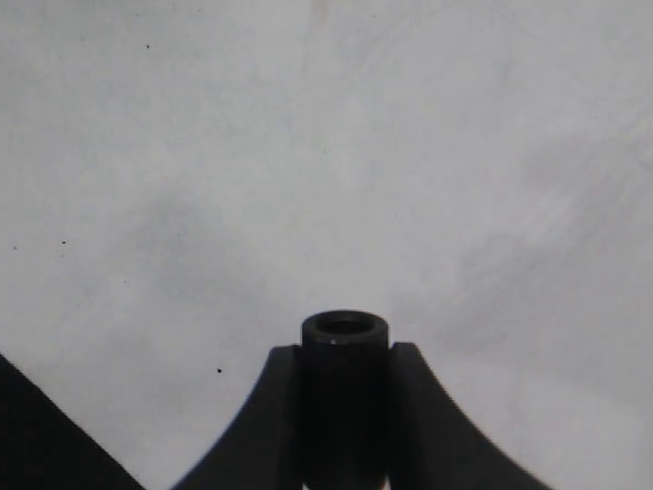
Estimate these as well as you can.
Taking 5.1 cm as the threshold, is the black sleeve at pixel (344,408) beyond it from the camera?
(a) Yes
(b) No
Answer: a
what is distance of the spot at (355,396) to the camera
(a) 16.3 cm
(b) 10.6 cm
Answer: b
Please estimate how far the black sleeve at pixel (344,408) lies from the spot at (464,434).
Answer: 2.7 cm.
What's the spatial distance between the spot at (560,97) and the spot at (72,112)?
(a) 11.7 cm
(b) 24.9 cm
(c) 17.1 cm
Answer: b
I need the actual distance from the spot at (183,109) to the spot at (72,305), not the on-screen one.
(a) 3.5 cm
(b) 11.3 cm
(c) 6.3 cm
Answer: b
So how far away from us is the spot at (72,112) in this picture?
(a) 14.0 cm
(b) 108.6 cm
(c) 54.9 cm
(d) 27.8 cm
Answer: d
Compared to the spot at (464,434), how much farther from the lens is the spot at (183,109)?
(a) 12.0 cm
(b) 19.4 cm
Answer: b
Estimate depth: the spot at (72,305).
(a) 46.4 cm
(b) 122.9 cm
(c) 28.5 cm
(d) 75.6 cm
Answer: c
